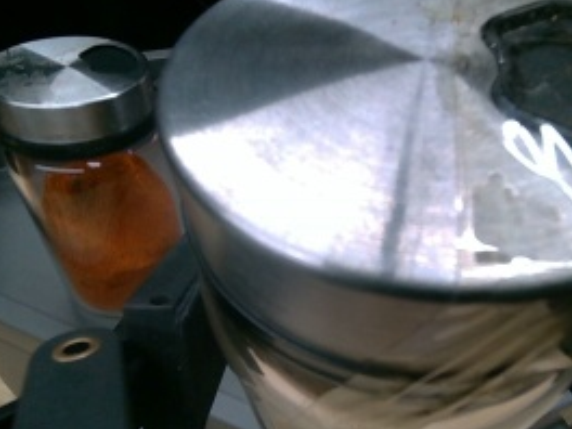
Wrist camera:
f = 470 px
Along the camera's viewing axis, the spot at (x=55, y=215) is 21.0 centimeters out.
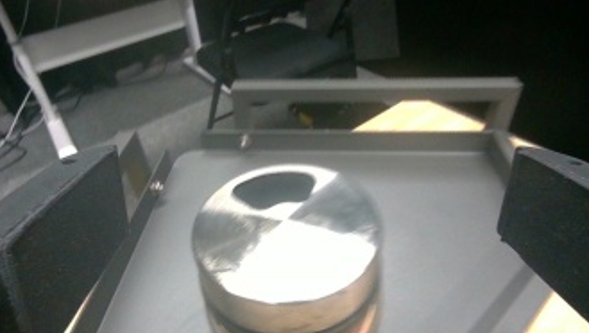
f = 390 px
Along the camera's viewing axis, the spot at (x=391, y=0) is 102.9 centimeters out.
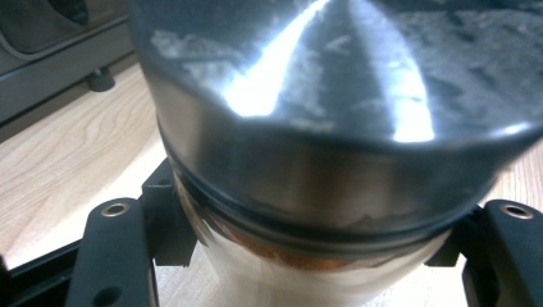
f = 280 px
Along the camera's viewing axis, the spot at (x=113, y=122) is 17.2 centimeters out.
